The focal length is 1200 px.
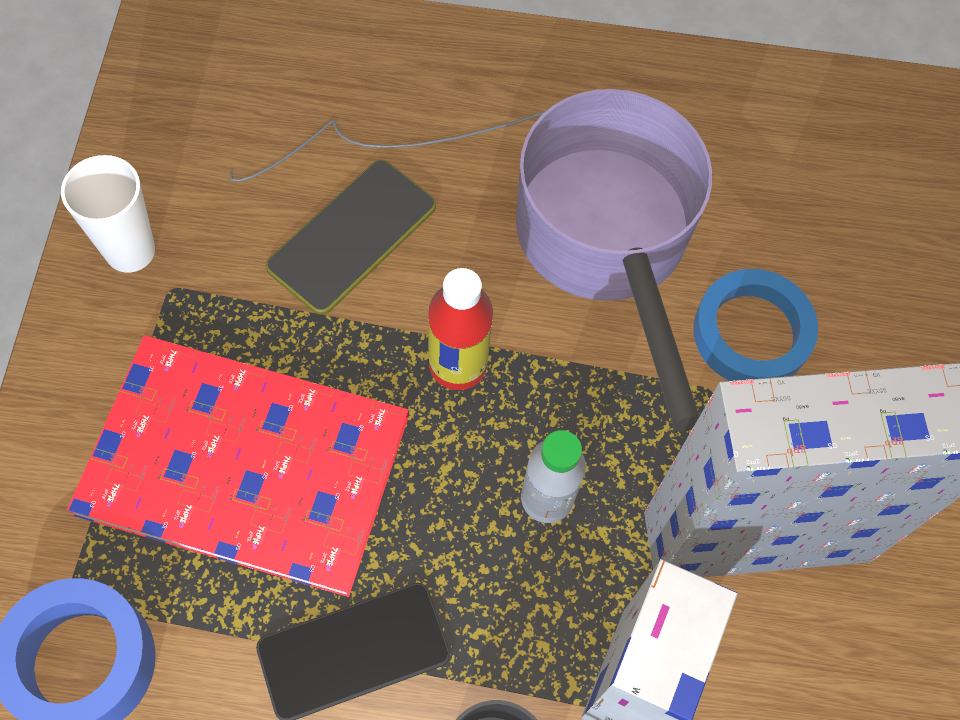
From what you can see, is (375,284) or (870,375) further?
(375,284)

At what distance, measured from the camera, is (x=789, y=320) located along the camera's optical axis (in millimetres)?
1110

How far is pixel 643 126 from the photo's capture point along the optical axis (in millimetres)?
1126

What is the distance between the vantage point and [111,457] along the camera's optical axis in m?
1.014

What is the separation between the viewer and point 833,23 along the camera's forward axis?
214.1 centimetres

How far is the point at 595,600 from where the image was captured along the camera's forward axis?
3.276 ft

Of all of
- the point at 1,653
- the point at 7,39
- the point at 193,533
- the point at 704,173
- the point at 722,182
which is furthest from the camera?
the point at 7,39

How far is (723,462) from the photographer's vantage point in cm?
76.6

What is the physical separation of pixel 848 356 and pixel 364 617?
496 millimetres

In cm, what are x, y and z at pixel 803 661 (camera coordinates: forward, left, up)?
(98.7, -26.6, -24.8)

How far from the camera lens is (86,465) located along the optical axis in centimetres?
101.0

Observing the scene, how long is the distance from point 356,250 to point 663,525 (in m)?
0.382

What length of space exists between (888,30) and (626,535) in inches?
57.78

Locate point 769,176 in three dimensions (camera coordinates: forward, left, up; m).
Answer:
(1.174, -0.283, 0.179)

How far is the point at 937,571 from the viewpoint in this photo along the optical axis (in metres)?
1.022

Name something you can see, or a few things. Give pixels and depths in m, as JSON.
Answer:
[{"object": "phone", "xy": [352, 651], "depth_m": 0.966}]

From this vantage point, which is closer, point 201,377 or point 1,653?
point 1,653

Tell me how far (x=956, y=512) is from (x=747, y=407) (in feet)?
1.292
